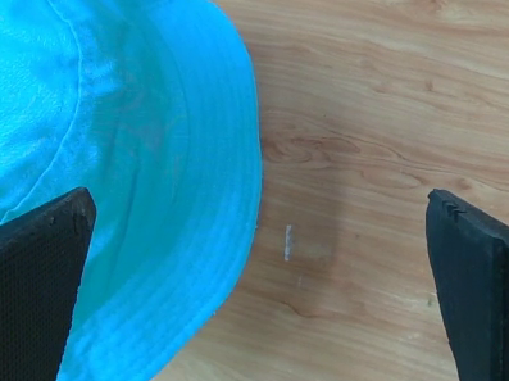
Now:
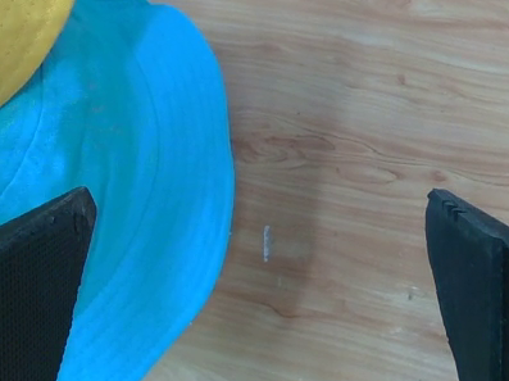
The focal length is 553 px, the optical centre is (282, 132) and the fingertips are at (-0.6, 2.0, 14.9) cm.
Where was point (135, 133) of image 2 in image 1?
[170, 126]
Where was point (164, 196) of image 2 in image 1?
[194, 189]
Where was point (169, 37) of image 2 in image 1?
[205, 32]
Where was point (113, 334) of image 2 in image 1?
[139, 320]
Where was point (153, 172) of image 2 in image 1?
[184, 165]
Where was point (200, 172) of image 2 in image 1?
[229, 167]
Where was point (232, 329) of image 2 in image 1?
[251, 325]
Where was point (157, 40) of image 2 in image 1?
[192, 34]
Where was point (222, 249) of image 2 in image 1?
[247, 243]
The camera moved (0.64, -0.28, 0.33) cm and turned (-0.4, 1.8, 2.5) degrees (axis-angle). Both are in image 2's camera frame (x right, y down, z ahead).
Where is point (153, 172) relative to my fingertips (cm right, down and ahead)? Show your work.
In image 1: (184, 165)
Lens distortion: small
With the camera's turn undone = (184, 165) rotated by (0.4, -1.8, -2.5) degrees = (167, 166)
Shift in x = 167 - 153 = 14 px
Pixels from centre = 167 - 282 = -115 px
Depth = (focal length * move right - pixels from centre * move ahead) / shift = (553 * 0.64 - (-115) * 0.33) / 14 = (353.92 - (-37.95)) / 14 = 391.87 / 14 = 28.0 cm
Right of the camera = (x - centre x) * depth / focal length = (153 - 282) * 28.0 / 553 = -6.5 cm
Down from the camera = (y - centre y) * depth / focal length = (172 - 132) * 28.0 / 553 = 2.0 cm
Offset = (right, down, depth) - fingertips = (-6.5, 2.0, 28.0) - (-0.6, 2.0, 14.9) = (-5.9, 0.0, 13.1) cm
Between the fingers? no
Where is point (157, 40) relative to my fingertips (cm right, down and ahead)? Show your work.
In image 1: (192, 34)
Lens distortion: small
With the camera's turn undone = (192, 34) rotated by (0.4, -1.8, -2.5) degrees = (170, 34)
Shift in x = 170 - 157 = 13 px
Pixels from centre = 170 - 282 = -112 px
Depth = (focal length * move right - pixels from centre * move ahead) / shift = (553 * 0.64 - (-112) * 0.33) / 13 = (353.92 - (-36.96)) / 13 = 390.88 / 13 = 30.1 cm
Right of the camera = (x - centre x) * depth / focal length = (157 - 282) * 30.1 / 553 = -6.8 cm
Down from the camera = (y - centre y) * depth / focal length = (40 - 132) * 30.1 / 553 = -5.0 cm
Offset = (right, down, depth) - fingertips = (-6.8, -5.0, 30.1) - (-0.6, 2.0, 14.9) = (-6.2, -7.0, 15.2) cm
Between the fingers? no
